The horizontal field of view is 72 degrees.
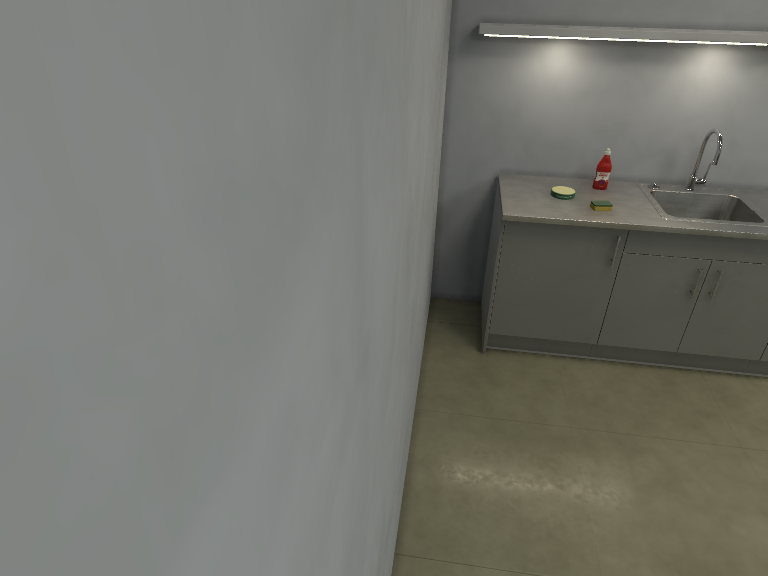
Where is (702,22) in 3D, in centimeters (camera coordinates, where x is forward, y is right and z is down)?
(260.5, 157.4, -131.2)

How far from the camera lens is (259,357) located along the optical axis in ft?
1.071

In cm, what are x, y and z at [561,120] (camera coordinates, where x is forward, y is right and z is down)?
(293.9, 98.9, -93.4)

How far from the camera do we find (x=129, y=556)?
0.202 metres

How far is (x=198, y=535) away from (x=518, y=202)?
268.3 cm

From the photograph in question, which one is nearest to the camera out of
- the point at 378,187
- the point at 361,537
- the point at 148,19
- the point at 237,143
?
the point at 148,19

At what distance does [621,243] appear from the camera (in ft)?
8.682

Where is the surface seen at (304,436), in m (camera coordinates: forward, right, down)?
(0.458, -0.069, 0.129)

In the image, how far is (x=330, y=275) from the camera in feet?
1.646

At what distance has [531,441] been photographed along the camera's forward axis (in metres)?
2.556

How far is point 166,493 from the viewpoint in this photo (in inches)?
8.90

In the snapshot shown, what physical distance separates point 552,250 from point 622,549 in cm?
138.5

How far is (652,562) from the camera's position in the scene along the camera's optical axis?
2044 millimetres

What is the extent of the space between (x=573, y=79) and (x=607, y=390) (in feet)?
5.539

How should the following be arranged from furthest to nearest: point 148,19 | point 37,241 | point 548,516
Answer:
point 548,516 > point 148,19 > point 37,241

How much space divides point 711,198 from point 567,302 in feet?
3.269

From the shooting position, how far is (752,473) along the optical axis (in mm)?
2414

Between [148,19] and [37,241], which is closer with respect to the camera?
[37,241]

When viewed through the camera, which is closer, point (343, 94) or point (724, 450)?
point (343, 94)

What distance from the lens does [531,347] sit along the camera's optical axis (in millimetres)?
3130

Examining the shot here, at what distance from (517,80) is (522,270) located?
1037 mm

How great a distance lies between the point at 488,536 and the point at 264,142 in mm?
2179

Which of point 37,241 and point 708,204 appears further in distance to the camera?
point 708,204
